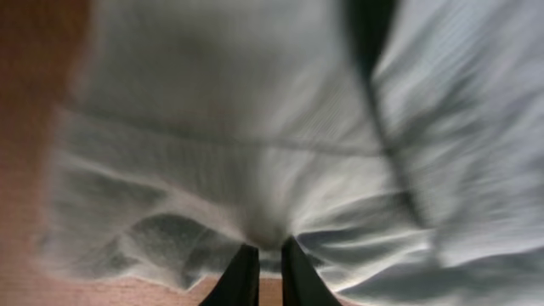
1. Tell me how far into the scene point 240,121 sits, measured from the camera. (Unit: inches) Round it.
3 in
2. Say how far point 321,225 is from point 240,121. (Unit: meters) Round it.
0.05 m
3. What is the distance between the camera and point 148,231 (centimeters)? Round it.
11 cm
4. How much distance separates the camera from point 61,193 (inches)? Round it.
4 in
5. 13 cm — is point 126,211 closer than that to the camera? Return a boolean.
true
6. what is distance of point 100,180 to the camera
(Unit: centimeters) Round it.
10 cm
